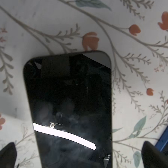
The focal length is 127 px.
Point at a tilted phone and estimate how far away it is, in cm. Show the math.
Pixel: (69, 110)
Endpoints: (32, 120), (111, 120)
Size in the image = 111 - 32 = 79 px
True size ≈ 7.3 cm
Depth = focal length · true size / size in the image = 127 · 7.3 / 79 = 11.7 cm
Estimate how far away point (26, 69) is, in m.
0.10
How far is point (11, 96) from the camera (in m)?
0.11
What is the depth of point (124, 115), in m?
0.13
